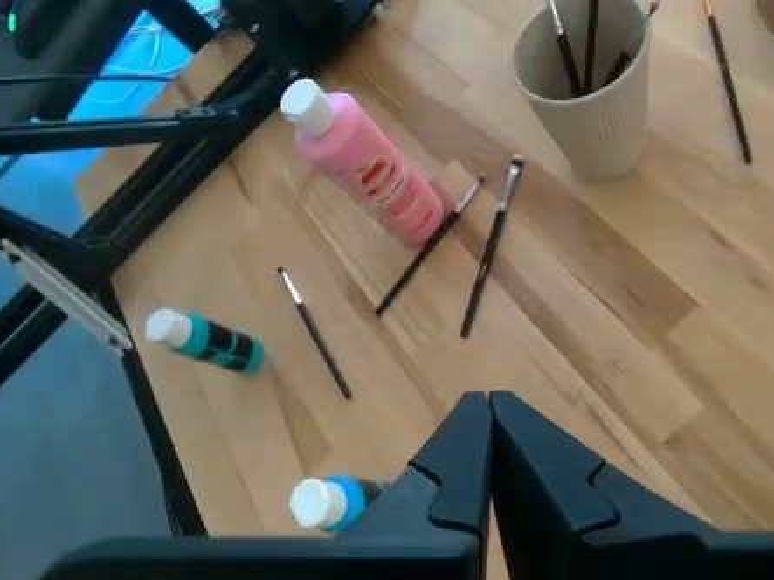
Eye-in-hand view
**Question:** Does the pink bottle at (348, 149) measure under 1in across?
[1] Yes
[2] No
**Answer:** 2

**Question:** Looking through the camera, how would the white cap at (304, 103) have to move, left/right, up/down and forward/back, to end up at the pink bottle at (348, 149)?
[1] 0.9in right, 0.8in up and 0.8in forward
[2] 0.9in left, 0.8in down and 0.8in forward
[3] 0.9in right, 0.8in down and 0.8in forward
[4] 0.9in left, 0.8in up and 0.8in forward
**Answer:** 3

